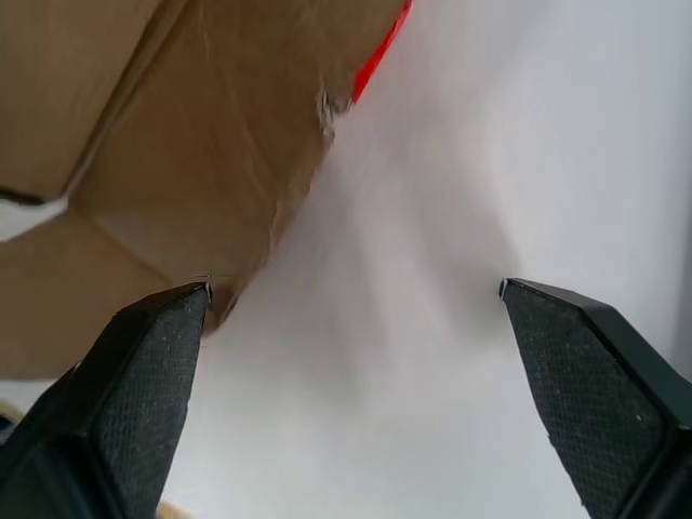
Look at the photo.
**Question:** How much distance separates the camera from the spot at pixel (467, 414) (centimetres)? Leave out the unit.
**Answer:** 10.6

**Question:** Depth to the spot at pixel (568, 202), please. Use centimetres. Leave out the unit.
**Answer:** 10.2

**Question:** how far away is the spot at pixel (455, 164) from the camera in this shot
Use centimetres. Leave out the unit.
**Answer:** 10.6

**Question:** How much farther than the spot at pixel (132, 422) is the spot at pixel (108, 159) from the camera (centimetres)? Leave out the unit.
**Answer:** 5.6

